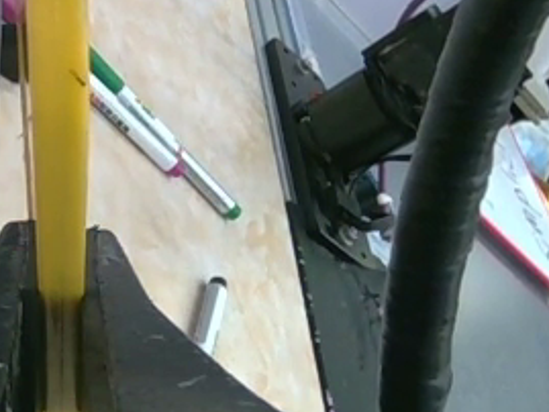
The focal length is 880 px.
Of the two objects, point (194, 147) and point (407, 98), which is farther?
point (407, 98)

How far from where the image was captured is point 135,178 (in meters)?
0.439

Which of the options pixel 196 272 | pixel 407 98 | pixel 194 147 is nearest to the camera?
pixel 196 272

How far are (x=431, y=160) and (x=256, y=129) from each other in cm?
51.2

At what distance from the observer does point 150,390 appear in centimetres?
8.3

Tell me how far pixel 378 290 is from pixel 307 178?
9.1 cm

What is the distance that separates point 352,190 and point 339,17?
0.353 meters

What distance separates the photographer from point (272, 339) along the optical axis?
48.0 cm

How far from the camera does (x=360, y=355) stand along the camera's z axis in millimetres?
556

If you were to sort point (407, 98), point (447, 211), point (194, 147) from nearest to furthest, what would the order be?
point (447, 211) → point (194, 147) → point (407, 98)

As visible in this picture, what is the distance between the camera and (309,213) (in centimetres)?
59.1

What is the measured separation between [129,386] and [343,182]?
0.570 m

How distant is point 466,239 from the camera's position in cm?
10.5

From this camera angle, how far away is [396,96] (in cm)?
61.1

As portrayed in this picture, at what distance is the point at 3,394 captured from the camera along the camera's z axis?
80mm

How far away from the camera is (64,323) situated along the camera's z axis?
0.107m

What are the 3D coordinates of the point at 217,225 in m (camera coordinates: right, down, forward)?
(-0.033, 0.010, 0.491)

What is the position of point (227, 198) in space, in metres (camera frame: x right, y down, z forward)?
(-0.028, -0.004, 0.500)

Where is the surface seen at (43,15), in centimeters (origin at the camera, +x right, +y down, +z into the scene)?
(-2.2, -1.8, 8.1)

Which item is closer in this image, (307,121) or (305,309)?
(305,309)

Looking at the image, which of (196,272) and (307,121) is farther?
(307,121)

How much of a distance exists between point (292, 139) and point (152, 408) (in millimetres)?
559

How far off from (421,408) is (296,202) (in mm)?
488
